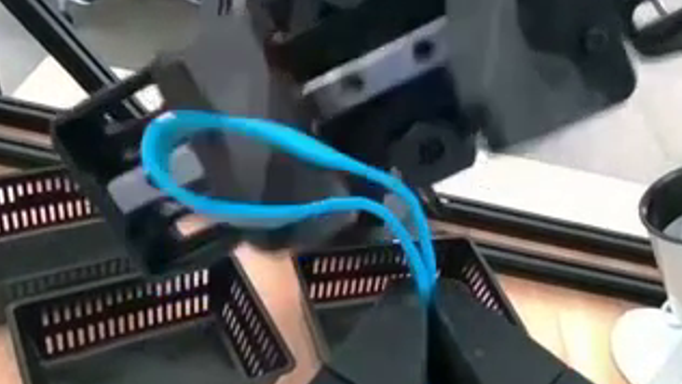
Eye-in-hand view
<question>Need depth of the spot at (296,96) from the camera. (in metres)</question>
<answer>0.184 m.</answer>
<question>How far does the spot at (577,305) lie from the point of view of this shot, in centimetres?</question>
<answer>62.0 cm.</answer>
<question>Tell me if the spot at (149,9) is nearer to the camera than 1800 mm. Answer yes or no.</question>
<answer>No.</answer>
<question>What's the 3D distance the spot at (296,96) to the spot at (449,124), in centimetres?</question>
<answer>4.3 cm.</answer>
